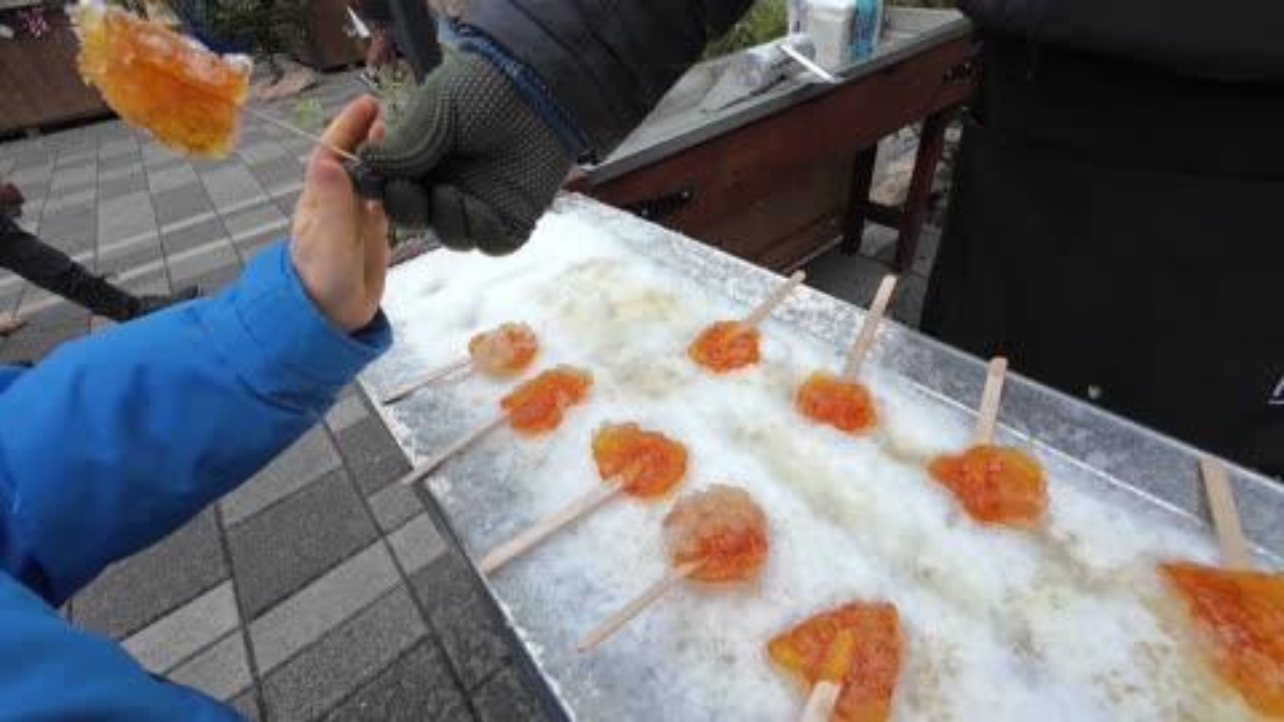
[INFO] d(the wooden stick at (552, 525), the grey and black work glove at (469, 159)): 235 mm
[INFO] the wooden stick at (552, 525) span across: 9 mm
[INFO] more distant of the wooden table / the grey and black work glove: the wooden table
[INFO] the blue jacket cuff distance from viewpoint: 443 mm
